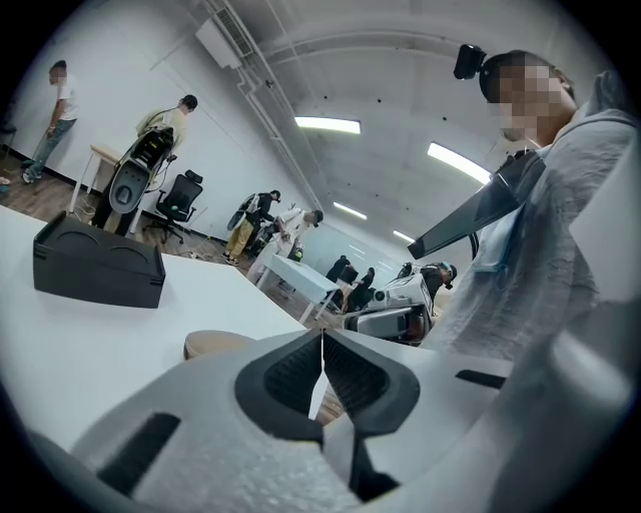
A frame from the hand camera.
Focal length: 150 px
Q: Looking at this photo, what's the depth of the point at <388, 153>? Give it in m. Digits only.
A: 2.64
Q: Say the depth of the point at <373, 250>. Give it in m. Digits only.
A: 4.87
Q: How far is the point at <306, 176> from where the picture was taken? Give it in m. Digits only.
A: 4.08
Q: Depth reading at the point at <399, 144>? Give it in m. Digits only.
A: 2.30
